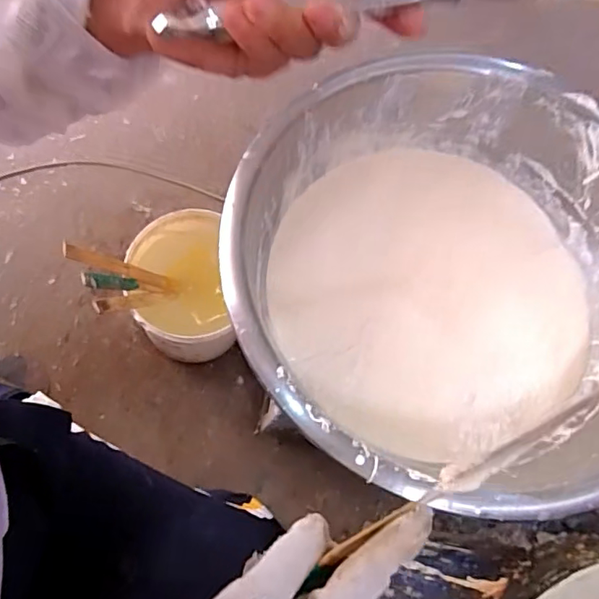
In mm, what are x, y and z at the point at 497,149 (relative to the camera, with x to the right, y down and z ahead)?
(292, -228, 910)

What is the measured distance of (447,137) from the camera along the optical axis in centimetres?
90.8

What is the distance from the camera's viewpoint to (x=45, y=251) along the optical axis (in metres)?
1.19

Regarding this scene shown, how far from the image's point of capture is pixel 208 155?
1.33 metres

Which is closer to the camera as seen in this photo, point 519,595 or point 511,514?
point 519,595

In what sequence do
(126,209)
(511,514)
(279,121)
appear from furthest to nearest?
1. (126,209)
2. (279,121)
3. (511,514)

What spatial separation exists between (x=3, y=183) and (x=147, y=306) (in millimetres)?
619

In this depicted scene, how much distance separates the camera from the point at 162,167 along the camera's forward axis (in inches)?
51.74

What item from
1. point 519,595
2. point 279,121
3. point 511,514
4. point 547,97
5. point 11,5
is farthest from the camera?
point 547,97

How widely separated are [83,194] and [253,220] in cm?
75.9

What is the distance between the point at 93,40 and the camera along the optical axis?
0.909ft

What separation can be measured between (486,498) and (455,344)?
0.835 feet

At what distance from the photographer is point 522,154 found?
0.90m

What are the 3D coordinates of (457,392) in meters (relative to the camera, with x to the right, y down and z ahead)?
(0.208, 0.131, 0.790)

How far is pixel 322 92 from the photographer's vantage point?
2.478 ft

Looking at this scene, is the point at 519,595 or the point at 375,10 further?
the point at 519,595

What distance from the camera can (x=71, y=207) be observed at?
1250 millimetres

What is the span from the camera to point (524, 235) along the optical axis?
0.89 metres

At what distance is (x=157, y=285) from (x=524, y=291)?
2.019ft

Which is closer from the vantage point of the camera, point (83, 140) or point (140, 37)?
point (140, 37)

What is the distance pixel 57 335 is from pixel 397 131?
2.621ft

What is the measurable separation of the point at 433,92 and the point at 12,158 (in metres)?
0.99

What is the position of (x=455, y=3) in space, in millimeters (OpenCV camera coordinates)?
(77, -154, 309)
